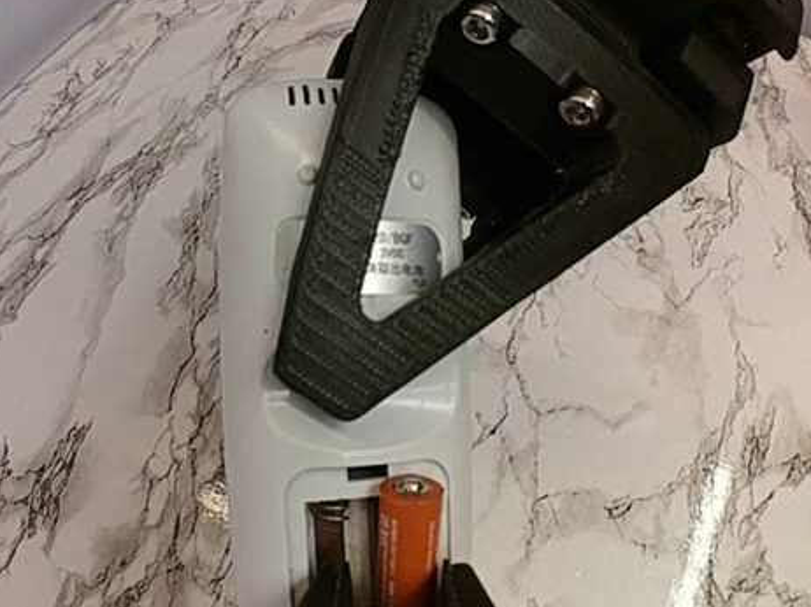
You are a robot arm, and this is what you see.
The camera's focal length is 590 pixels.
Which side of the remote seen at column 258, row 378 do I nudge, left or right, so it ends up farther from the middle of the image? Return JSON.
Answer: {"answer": "right"}
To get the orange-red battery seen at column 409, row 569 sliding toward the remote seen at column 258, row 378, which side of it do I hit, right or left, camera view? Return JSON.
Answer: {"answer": "right"}
